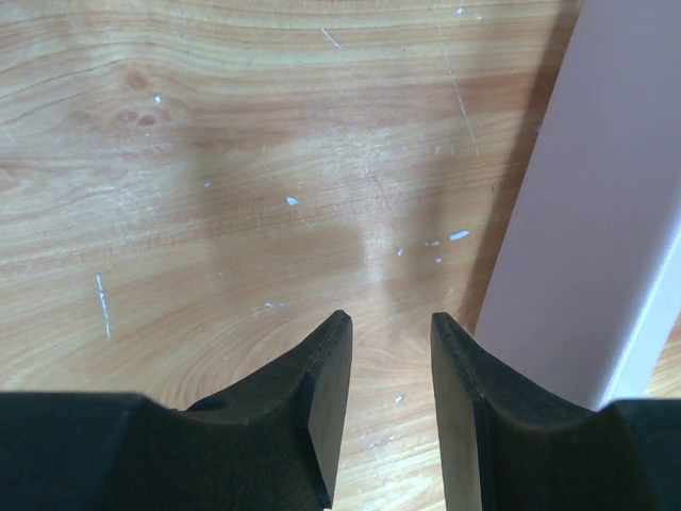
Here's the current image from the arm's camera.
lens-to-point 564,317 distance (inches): 5.2
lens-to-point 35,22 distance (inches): 5.2
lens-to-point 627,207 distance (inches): 4.6
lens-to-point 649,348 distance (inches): 4.6
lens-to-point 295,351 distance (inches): 4.2
